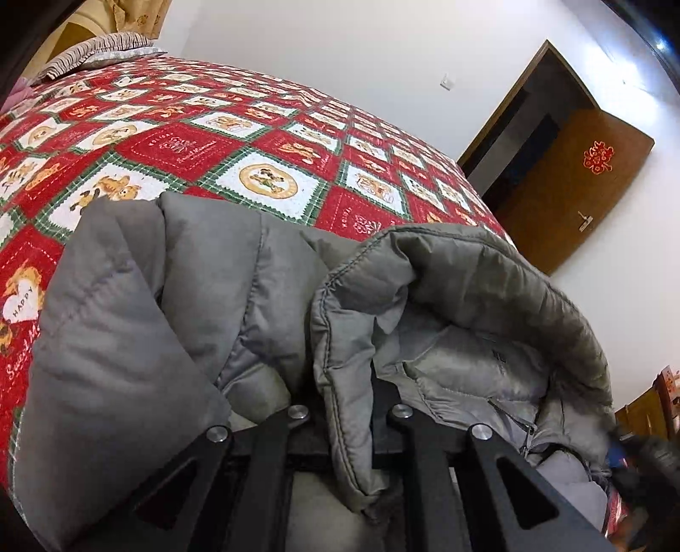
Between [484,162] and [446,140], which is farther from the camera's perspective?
[484,162]

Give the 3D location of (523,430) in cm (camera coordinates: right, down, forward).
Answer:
(12.2, 9.4, 12.8)

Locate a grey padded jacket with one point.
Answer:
(127, 319)

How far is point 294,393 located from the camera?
0.093 metres

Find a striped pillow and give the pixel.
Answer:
(97, 47)

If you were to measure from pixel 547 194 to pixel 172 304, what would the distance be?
242.5cm

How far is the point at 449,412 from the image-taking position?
119 millimetres

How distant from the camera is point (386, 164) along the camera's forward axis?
339 millimetres

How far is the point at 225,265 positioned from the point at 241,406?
0.051m

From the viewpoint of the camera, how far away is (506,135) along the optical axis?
251.0cm

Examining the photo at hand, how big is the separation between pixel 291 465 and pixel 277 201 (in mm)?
155

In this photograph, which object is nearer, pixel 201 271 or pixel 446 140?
pixel 201 271

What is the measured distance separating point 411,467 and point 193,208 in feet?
0.386

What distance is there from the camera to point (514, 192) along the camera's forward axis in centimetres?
194.3

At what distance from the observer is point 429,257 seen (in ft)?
0.333

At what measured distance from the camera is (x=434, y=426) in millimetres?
68

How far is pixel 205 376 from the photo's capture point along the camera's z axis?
0.073 meters

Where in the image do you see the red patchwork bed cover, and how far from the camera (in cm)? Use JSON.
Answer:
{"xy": [213, 140], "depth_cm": 18.1}

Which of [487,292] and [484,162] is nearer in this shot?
[487,292]

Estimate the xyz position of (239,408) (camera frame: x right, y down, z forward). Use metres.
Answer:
(-0.037, 0.041, 0.082)

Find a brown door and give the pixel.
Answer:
(574, 178)
